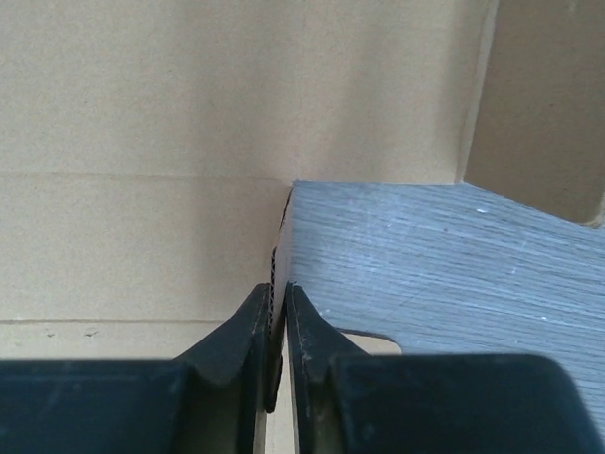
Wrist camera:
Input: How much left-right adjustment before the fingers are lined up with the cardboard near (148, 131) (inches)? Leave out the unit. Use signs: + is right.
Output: -1.8
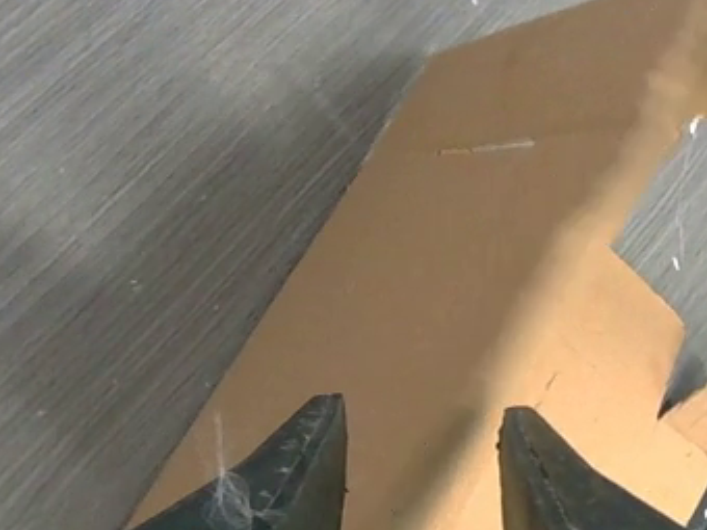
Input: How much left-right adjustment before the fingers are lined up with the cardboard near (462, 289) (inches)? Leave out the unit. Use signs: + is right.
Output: +0.4
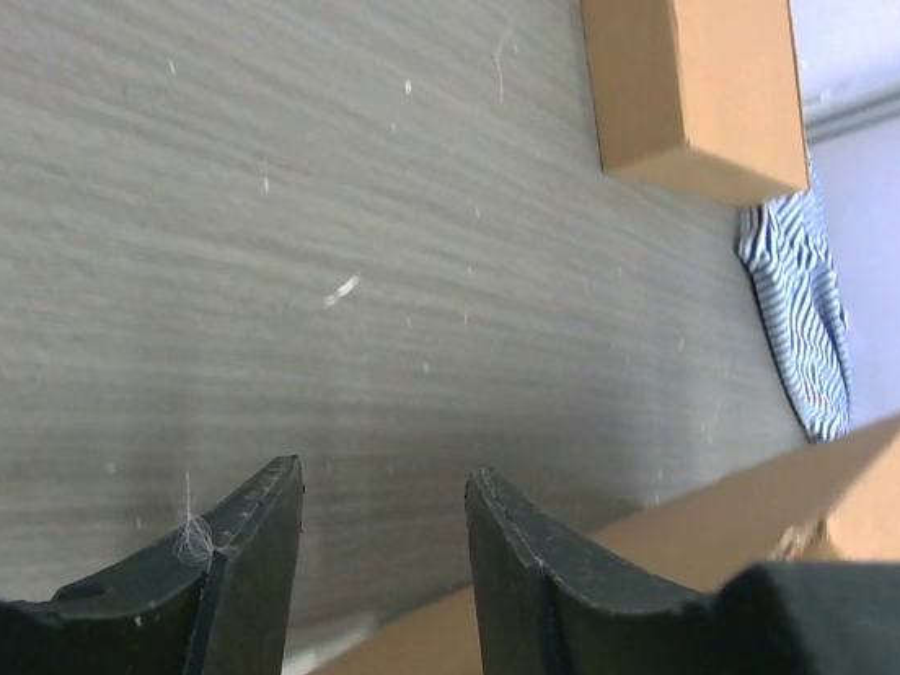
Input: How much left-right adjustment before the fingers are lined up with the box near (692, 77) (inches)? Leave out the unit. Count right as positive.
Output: +8.0
